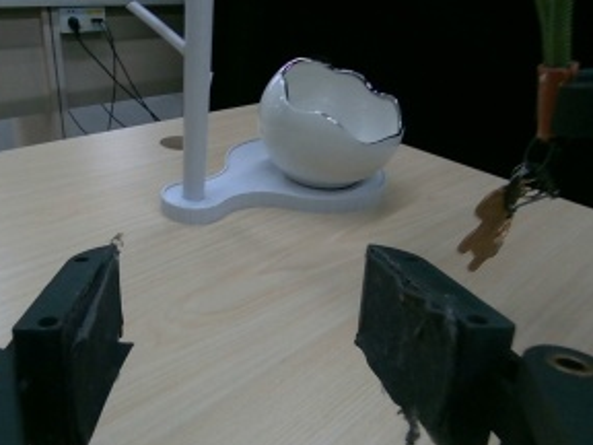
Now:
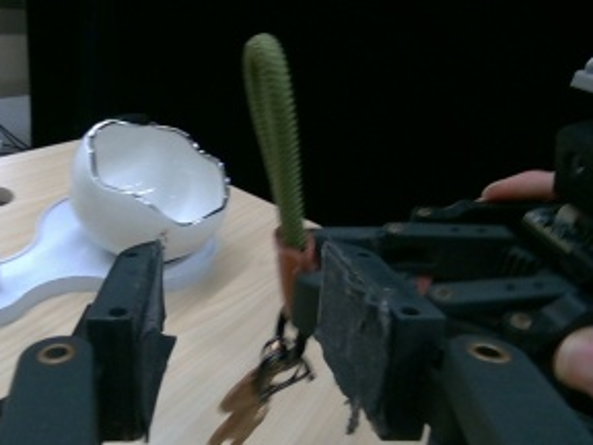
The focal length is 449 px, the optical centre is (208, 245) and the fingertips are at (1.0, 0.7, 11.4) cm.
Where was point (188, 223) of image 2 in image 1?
[371, 143]
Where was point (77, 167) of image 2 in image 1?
[267, 99]
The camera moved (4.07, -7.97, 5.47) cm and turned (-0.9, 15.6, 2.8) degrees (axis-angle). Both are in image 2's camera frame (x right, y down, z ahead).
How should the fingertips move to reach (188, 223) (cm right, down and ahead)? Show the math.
In image 1: (371, 143)
Lens distortion: small
Without the rotation = (371, 143) rotated by (0.9, -15.6, -2.8) degrees = (238, 137)
Parallax in y = 137 - 223 = -86 px
Pixels from centre = 137 - 245 = -108 px
Depth = (focal length * move down - pixels from centre * move ahead) / parallax = (449 * (-7.97) - (-108) * 5.47) / (-86) = (-3578.53 - (-590.76)) / (-86) = -2987.77 / (-86) = 34.7 cm
Right of the camera = (x - centre x) * depth / focal length = (188 - 208) * 34.7 / 449 = -1.5 cm
Down from the camera = (y - centre y) * depth / focal length = (223 - 245) * 34.7 / 449 = -1.7 cm
From the fingertips = (right, down, depth) - fingertips = (-1.5, -1.7, 34.7) - (1.0, 0.7, 11.4) = (-2.5, -2.4, 23.3) cm
Between the fingers? no
